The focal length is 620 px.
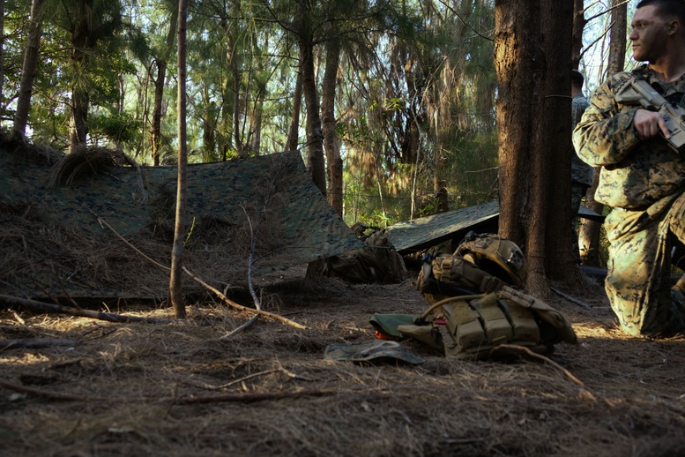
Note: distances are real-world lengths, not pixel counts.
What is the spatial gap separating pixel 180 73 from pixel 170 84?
18.1m

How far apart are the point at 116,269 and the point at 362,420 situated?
2.86 metres

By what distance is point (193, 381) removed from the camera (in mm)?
2267

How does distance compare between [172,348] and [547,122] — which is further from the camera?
[547,122]

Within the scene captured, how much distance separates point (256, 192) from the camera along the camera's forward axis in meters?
5.29

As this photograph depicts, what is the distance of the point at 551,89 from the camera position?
4920 mm

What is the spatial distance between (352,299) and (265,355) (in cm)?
206

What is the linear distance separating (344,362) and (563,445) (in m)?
1.04

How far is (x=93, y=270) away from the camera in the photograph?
409 cm

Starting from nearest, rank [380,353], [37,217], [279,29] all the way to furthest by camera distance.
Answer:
1. [380,353]
2. [37,217]
3. [279,29]

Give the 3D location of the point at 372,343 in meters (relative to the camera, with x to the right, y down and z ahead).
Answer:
(0.14, 0.53, 2.85)

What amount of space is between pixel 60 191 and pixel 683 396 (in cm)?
421

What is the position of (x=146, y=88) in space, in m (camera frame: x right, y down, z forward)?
(-3.90, -2.79, 12.38)

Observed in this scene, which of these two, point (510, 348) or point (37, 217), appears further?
point (37, 217)

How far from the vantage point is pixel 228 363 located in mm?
2532

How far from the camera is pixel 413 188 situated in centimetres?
1141

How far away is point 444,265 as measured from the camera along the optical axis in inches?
120

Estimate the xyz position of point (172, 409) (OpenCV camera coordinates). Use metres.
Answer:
(-0.53, 0.56, 1.93)

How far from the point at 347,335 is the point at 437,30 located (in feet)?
25.3

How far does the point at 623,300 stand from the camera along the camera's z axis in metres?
3.51

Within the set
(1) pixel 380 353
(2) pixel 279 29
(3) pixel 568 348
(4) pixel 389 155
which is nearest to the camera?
(1) pixel 380 353

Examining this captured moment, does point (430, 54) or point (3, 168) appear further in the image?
point (430, 54)

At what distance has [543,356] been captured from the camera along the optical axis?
8.52 ft
